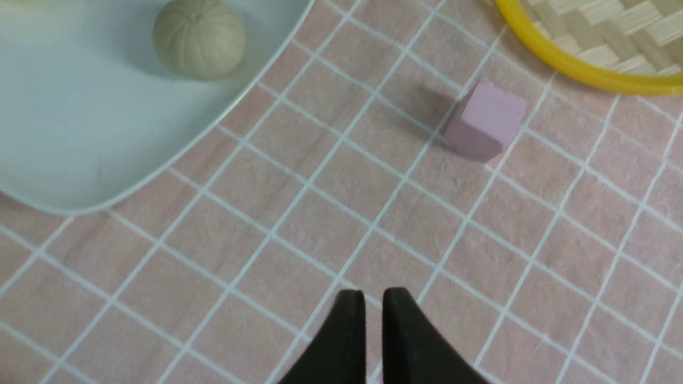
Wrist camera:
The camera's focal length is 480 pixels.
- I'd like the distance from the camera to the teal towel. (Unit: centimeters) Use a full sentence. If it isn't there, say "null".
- null
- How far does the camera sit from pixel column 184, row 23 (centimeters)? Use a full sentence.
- Along the camera's viewing axis, pixel column 184, row 23 is 27.7 cm out.
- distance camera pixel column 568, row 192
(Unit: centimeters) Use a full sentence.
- The depth of pixel column 568, row 192 is 33.2 cm.
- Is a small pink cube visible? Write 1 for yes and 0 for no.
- 1
